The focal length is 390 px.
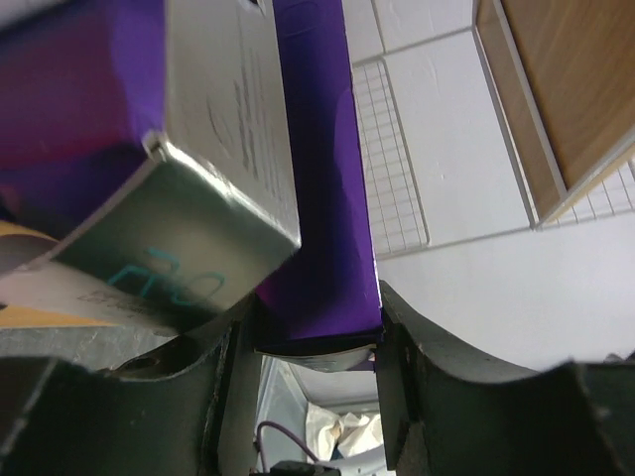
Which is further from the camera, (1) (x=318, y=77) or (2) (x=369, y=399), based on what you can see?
(2) (x=369, y=399)

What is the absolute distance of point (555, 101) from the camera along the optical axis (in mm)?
221

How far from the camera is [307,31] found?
14.9 centimetres

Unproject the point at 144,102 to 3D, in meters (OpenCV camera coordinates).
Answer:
(-0.024, -0.018, 0.052)

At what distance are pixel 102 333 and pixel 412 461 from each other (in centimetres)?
38.5

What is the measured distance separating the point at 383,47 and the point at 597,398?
395 millimetres

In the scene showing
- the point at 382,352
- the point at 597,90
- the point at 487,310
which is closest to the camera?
the point at 382,352

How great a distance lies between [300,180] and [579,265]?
0.508 m

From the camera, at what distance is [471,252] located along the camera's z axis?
51.3cm

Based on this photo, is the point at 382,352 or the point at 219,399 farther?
the point at 382,352

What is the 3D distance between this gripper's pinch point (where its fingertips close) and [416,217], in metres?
0.204

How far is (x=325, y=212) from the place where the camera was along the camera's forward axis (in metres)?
0.126

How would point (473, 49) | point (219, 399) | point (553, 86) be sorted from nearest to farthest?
point (219, 399) → point (553, 86) → point (473, 49)

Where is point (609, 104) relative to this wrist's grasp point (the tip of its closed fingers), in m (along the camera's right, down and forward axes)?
(0.127, -0.078, 0.018)

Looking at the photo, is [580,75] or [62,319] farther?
[62,319]

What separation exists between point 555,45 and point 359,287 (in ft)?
0.611

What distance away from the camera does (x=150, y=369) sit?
0.219 feet

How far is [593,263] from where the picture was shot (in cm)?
49.7

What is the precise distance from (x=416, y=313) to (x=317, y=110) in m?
0.078

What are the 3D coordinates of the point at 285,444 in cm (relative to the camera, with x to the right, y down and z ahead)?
(-7.0, 37.5, 70.6)

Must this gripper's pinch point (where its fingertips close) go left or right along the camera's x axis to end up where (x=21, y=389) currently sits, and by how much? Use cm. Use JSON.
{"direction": "left", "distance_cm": 2.4}

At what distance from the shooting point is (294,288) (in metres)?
0.121

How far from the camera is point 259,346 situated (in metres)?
0.110

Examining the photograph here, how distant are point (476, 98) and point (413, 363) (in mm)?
401

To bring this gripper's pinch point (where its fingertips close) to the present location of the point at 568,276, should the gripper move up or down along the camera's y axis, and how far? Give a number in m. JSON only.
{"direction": "down", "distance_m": 0.030}

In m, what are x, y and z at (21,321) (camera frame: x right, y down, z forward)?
(-0.231, 0.063, 0.294)

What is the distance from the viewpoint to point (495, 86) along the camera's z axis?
1.079 feet
